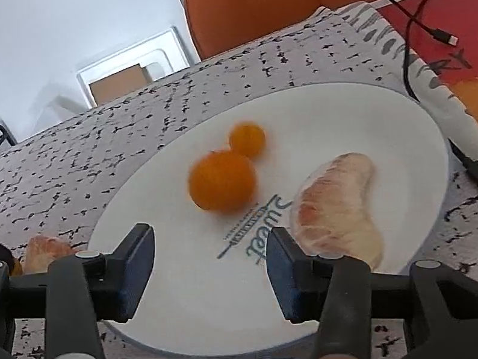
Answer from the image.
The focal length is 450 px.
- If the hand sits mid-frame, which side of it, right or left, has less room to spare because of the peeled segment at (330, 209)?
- right
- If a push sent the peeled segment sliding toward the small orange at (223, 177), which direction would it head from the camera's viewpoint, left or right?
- left
